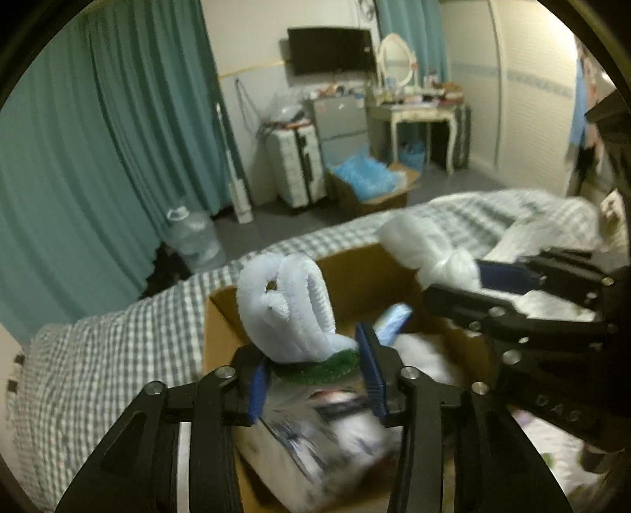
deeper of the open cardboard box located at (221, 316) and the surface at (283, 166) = the surface at (283, 166)
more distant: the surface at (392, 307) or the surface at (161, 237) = the surface at (161, 237)
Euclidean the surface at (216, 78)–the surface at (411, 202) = 172.7 centimetres
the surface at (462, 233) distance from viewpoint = 36.1 centimetres
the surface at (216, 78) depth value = 128.0 centimetres
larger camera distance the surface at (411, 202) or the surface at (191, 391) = the surface at (411, 202)
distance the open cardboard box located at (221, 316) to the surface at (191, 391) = 14.5 centimetres
